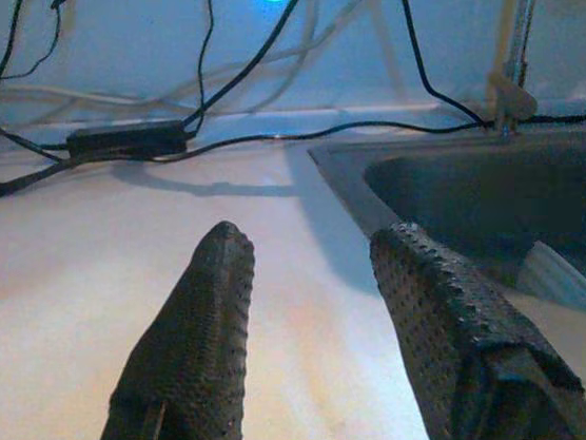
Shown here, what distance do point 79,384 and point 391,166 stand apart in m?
0.387

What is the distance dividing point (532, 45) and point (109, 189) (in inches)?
21.50

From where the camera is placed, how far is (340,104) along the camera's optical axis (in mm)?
559

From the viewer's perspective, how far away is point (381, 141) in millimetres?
514

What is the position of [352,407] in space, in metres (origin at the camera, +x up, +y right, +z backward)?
(-0.065, 0.020, -0.148)

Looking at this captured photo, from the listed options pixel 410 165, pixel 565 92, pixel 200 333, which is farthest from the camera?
pixel 565 92

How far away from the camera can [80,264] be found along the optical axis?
0.249 m

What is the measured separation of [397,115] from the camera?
1.842ft

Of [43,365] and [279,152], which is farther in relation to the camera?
[279,152]

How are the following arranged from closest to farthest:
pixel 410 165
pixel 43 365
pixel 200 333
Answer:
pixel 200 333
pixel 43 365
pixel 410 165

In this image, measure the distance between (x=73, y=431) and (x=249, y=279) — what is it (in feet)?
0.332

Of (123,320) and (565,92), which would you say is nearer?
(123,320)

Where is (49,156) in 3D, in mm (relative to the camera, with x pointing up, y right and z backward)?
(70, -271, -464)

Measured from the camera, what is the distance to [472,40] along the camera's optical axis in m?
0.527

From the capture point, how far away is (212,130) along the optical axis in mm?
532

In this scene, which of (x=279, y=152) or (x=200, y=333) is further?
(x=279, y=152)

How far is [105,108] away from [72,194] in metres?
0.178

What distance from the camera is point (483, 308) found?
0.216 feet

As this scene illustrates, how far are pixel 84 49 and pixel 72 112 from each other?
0.253 ft

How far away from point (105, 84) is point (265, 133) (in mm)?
198

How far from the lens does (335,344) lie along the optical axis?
177 millimetres

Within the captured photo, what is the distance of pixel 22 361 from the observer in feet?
0.567

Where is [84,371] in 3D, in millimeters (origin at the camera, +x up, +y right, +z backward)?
(-60, -83, -167)
